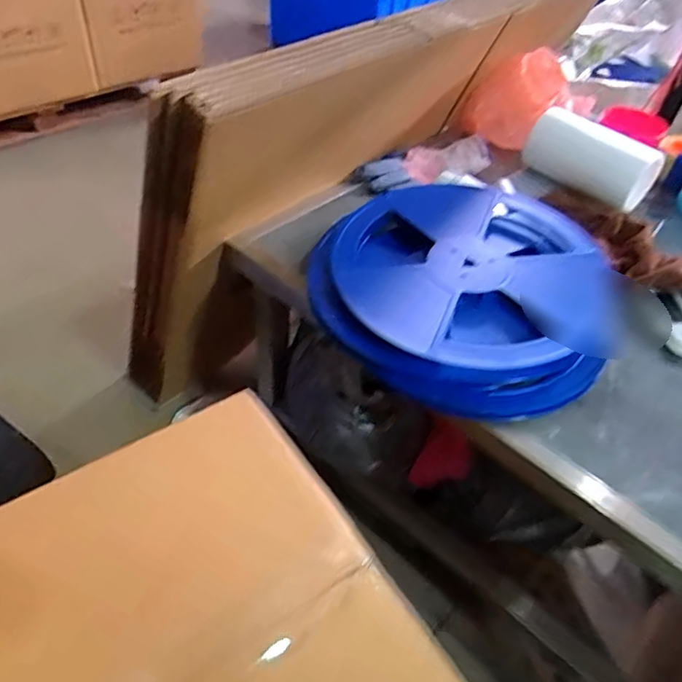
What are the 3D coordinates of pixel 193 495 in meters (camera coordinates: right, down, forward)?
(-0.114, 0.119, 0.453)

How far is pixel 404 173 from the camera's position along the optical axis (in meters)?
0.885

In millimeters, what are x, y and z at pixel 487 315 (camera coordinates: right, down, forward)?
(165, -29, 659)

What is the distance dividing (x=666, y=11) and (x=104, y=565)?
1740mm

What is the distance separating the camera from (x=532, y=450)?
1.932ft

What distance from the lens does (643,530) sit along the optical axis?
539 mm

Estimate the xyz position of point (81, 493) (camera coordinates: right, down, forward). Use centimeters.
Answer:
(-19.5, 11.4, 44.1)

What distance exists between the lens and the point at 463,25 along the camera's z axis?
0.785 metres

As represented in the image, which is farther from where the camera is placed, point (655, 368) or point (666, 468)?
point (655, 368)

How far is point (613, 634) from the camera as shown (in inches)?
36.44

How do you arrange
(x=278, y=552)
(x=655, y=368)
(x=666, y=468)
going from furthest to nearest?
(x=655, y=368) > (x=666, y=468) > (x=278, y=552)

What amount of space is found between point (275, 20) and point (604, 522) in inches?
78.39

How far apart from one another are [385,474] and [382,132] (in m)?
0.506

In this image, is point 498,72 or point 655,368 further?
point 498,72

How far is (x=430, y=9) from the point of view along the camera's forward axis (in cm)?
84.4

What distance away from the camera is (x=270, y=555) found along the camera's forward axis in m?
0.425

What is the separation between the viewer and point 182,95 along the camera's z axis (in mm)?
610

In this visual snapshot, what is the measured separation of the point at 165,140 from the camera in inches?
25.83

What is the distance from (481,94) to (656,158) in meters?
0.301

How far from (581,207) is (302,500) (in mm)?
639

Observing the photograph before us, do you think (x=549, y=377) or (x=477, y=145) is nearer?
(x=549, y=377)

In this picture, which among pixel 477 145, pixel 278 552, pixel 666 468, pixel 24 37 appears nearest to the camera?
pixel 278 552

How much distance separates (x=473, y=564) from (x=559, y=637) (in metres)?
0.139
